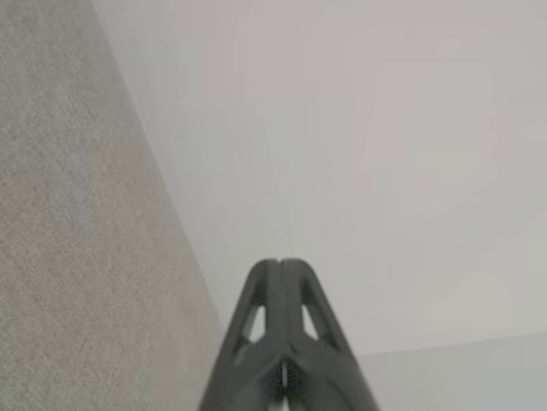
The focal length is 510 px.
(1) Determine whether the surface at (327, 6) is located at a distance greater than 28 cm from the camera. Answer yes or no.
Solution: yes
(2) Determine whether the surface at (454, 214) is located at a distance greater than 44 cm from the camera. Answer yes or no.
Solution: yes
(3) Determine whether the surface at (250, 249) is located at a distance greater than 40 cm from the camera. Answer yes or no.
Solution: yes
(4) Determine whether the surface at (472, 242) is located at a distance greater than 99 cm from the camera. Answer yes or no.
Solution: no
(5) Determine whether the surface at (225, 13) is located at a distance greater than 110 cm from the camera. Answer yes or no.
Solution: no
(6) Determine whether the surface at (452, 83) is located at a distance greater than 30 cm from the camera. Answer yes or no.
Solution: yes
